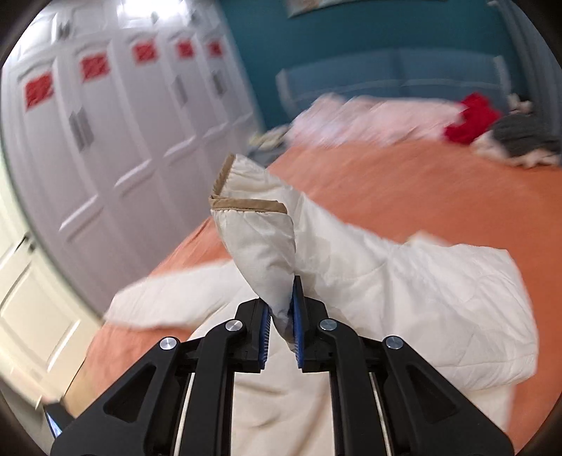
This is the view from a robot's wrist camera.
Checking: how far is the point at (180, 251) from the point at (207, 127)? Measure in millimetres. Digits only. 1208
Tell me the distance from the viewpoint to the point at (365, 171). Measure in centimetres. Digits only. 75.5
